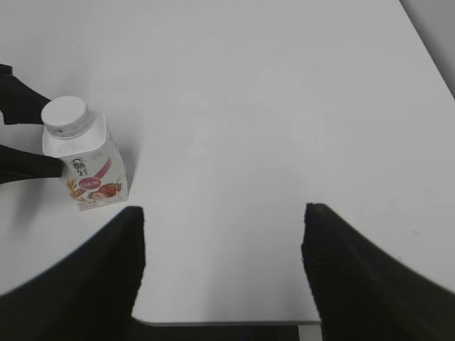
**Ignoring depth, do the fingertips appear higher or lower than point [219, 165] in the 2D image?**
lower

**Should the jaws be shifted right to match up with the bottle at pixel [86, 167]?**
no

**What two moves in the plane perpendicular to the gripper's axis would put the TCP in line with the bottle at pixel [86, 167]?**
12.6 cm to the left and 7.0 cm down

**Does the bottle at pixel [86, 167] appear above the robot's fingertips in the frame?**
yes

